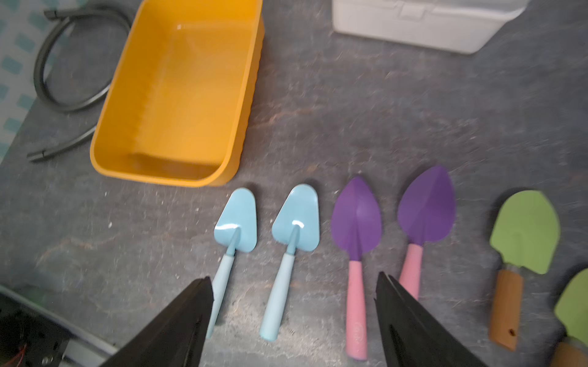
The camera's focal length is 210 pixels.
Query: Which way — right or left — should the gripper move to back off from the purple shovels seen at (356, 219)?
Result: left
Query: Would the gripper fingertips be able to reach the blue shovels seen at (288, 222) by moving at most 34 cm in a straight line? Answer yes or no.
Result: yes
